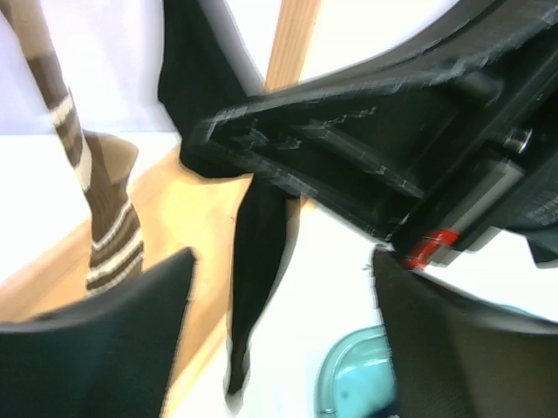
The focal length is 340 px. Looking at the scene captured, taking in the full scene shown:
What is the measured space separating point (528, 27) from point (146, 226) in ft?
1.634

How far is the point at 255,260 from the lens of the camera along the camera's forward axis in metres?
0.160

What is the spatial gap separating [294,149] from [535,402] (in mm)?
94

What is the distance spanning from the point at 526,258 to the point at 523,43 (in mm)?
693

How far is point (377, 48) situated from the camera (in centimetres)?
62.6

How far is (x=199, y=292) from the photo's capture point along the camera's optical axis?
46.7 centimetres

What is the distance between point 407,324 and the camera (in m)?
0.107

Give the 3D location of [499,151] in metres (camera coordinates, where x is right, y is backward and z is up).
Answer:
(0.071, -0.111, 0.019)

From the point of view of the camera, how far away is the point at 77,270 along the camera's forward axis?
44.6 cm

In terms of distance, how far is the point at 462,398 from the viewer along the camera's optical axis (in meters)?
0.075

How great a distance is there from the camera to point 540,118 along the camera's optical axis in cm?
10.7

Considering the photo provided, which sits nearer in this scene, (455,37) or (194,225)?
(455,37)

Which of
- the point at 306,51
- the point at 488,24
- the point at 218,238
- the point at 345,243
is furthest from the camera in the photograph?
the point at 345,243

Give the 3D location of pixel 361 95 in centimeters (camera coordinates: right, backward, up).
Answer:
(2.5, -11.0, 3.7)

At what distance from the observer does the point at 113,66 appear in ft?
1.717

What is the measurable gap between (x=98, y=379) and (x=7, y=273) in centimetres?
47.3

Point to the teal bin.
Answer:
[336, 374]

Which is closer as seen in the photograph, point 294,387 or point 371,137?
point 371,137
